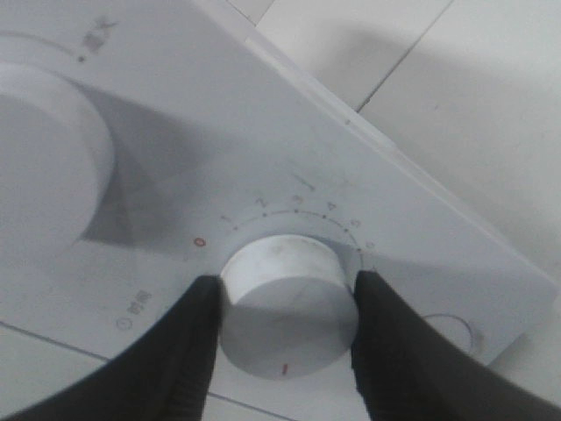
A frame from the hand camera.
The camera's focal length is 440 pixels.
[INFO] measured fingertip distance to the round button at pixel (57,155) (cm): 7
